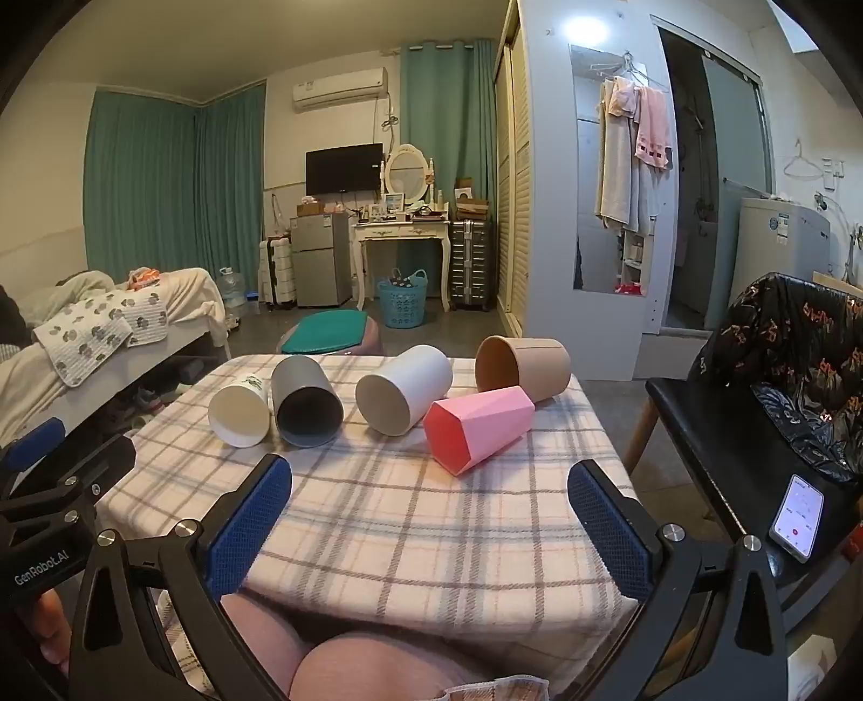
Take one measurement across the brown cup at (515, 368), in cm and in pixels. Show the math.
True span ≈ 11.5 cm
Edge pixels: (475, 366), (570, 372)
Apparent span = √((570 − 475)² + (372 − 366)²) = 95 px
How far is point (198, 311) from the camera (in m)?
1.397
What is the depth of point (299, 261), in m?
2.596
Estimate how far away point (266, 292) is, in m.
2.781
